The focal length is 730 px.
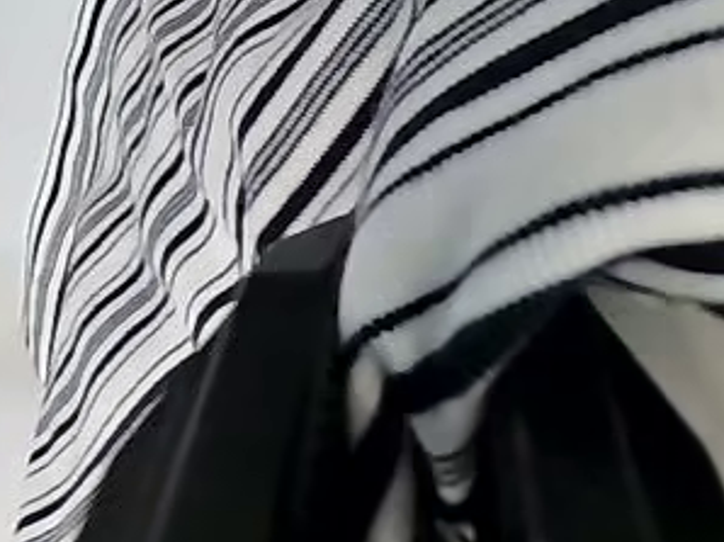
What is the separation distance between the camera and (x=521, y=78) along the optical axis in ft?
0.228

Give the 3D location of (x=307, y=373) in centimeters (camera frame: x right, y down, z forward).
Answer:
(-0.4, 0.8, 6.0)

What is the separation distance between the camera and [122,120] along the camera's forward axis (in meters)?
0.220

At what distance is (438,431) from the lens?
2.56 inches

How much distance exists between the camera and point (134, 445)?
0.065 meters

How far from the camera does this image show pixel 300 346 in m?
0.061

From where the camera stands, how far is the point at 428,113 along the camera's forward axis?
7.7 centimetres

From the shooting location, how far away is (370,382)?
2.54 inches

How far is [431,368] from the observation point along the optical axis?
2.56 inches

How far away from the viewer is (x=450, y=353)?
0.064 metres
